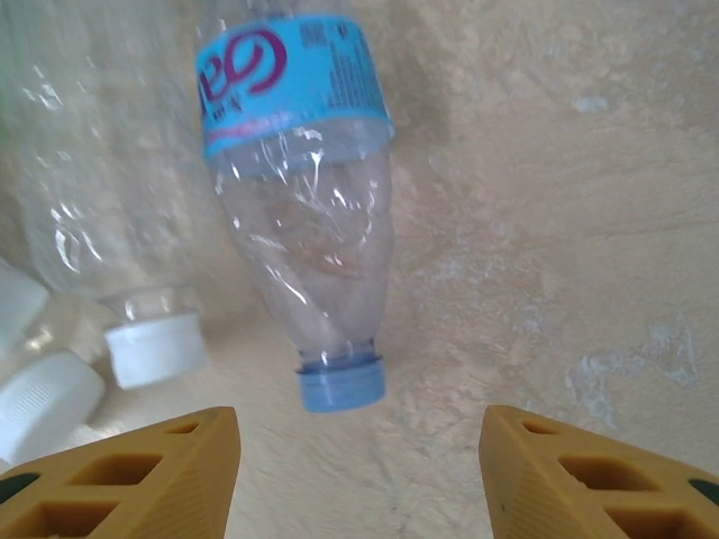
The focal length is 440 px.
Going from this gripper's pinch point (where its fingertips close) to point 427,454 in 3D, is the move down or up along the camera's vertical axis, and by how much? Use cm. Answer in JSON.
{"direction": "down", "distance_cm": 4.5}

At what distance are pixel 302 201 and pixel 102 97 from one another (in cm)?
12.0

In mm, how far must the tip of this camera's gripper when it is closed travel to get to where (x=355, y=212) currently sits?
89

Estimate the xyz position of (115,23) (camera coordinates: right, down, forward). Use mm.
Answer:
(-113, -114, 205)

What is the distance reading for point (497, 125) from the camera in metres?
0.197

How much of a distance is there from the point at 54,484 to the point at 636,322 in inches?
8.11

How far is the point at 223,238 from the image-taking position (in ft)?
0.640

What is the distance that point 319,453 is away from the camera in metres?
0.187

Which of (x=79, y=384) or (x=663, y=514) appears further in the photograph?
(x=79, y=384)

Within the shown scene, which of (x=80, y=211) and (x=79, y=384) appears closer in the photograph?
(x=79, y=384)

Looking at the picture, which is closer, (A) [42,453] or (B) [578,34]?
(A) [42,453]

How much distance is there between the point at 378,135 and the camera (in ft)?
0.527

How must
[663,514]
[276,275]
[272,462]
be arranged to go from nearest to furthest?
[663,514] → [276,275] → [272,462]

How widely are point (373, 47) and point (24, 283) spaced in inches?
7.46

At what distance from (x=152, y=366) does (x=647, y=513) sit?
139 millimetres

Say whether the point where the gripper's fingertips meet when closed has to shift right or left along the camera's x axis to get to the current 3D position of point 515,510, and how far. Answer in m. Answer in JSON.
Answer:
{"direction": "right", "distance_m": 0.026}

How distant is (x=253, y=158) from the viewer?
156mm

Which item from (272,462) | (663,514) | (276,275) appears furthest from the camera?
(272,462)

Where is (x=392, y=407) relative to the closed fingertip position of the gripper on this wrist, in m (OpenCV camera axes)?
(0.014, 0.026, 0.094)

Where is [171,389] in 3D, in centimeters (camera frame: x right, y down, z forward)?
(-8.0, 5.3, 19.0)

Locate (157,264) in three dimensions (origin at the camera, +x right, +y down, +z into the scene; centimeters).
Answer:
(-8.8, -0.1, 19.5)

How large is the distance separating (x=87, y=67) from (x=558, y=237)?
0.747 ft

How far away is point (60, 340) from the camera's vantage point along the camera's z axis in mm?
193

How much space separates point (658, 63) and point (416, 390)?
0.598ft

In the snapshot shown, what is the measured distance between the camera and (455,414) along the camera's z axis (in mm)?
187

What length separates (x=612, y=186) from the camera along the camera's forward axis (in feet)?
0.635

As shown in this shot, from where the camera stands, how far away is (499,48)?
0.200 m
